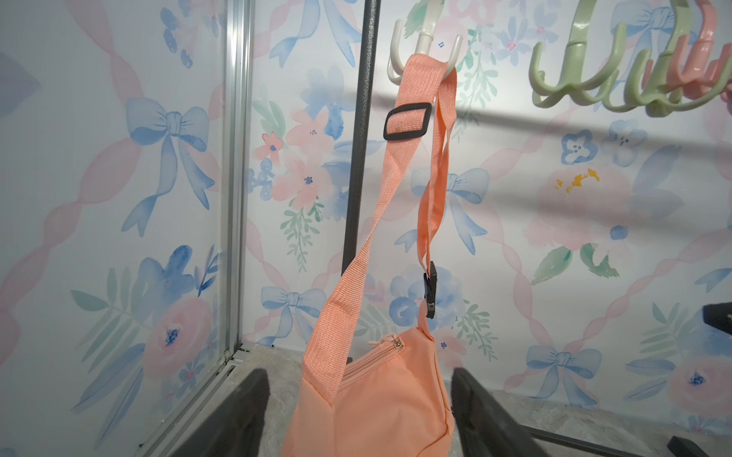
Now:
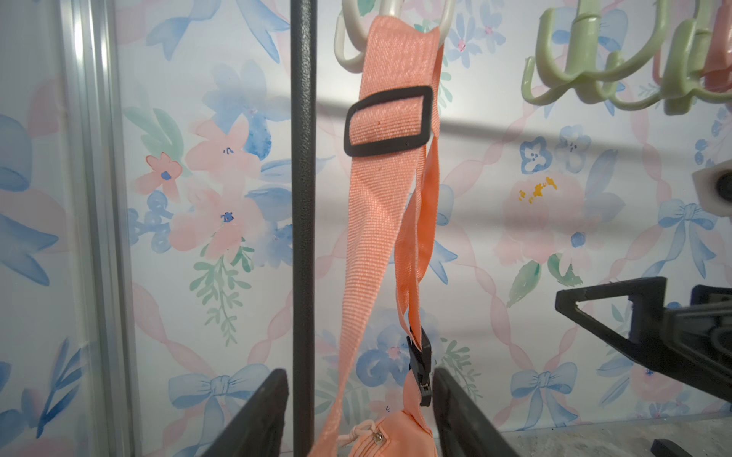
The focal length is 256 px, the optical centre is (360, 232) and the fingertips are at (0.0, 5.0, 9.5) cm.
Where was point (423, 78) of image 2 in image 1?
[429, 97]
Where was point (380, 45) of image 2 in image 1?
[409, 75]
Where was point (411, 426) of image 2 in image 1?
[421, 336]
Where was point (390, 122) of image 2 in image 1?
[407, 122]
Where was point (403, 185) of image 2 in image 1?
[410, 157]
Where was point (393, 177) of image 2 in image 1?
[405, 152]
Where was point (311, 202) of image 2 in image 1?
[361, 172]
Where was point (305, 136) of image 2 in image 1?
[362, 125]
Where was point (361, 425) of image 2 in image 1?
[387, 335]
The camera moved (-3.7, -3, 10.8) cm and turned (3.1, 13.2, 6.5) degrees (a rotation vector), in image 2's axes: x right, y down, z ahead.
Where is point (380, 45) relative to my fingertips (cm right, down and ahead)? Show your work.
Same point in image 1: (409, 75)
Lens distortion: small, but non-square pixels can throw off triangulation
Depth ≈ 12.8 cm
Right of the camera ≈ 1.0 cm
Down from the camera ≈ -8.8 cm
From the fingertips = (right, down, depth) − fingertips = (1.0, -8.8, 12.8) − (0.0, 5.0, 9.5) = (1.0, -13.8, 3.3) cm
Between the fingers? no
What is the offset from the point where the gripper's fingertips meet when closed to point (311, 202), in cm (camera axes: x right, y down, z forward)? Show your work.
Same point in image 1: (361, 172)
Lens distortion: small, but non-square pixels can throw off triangulation
Depth ≈ 15.6 cm
Right of the camera = (x − centre x) × depth ÷ focal length = (311 − 360) × 15.6 ÷ 256 = -3.0 cm
Down from the camera = (y − centre y) × depth ÷ focal length = (202 − 232) × 15.6 ÷ 256 = -1.8 cm
From the fingertips = (right, down, depth) − fingertips = (-3.0, -1.8, 15.6) − (0.0, 5.0, 9.5) = (-3.0, -6.8, 6.1) cm
Between the fingers? no
